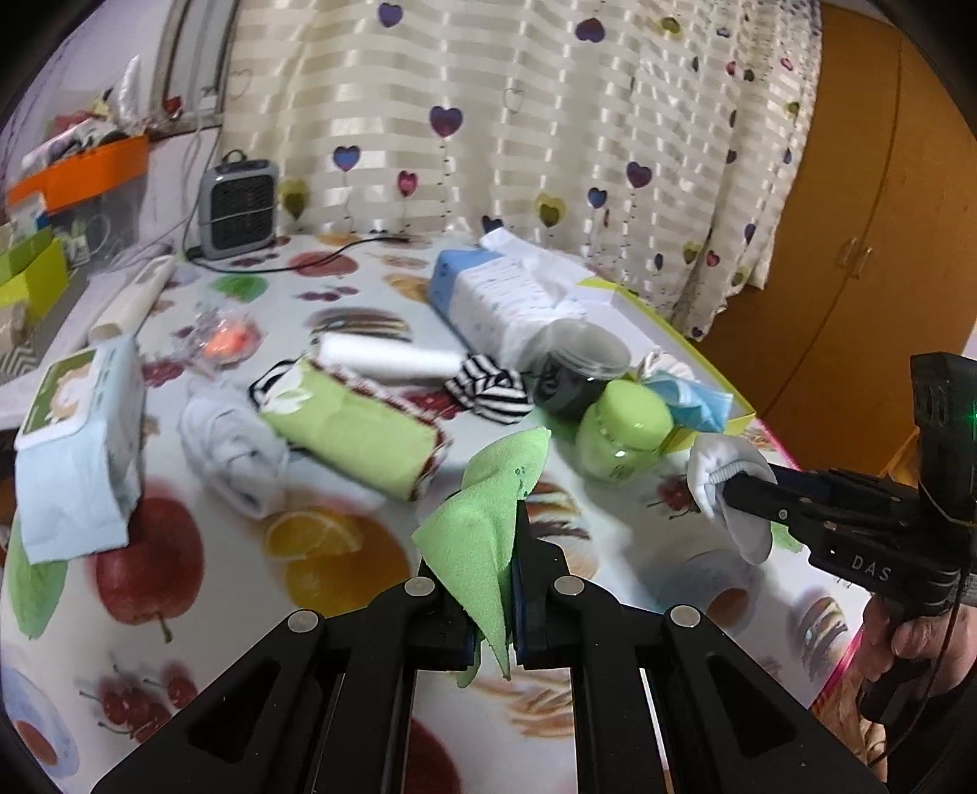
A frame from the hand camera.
Can you tell me if the light green cloth @ <466, 541> is right or left of the small heater in this shot?
right
Hey, the place where the small heater @ <239, 191> is: how would the white roll @ <381, 360> have to move to get there, in the camera's left/right, up/down and forward/back? (in millimeters)
left 251 mm; up 252 mm; forward 104 mm
To head to the small heater, should the light green cloth @ <466, 541> move down or up in the image?
up
From the camera's viewpoint, does the small heater sit closer or farther than the light green cloth @ <466, 541>?
farther
Is the white roll too wide to grasp if the fingers open to 50 mm?
no
